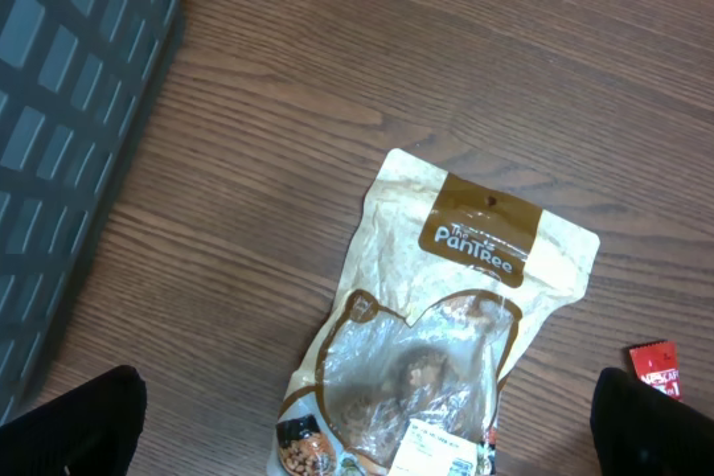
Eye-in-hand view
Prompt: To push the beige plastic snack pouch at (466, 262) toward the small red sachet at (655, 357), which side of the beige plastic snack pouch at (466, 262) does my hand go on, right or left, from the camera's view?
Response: left

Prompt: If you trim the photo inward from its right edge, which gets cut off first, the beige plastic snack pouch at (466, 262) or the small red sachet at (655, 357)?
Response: the small red sachet

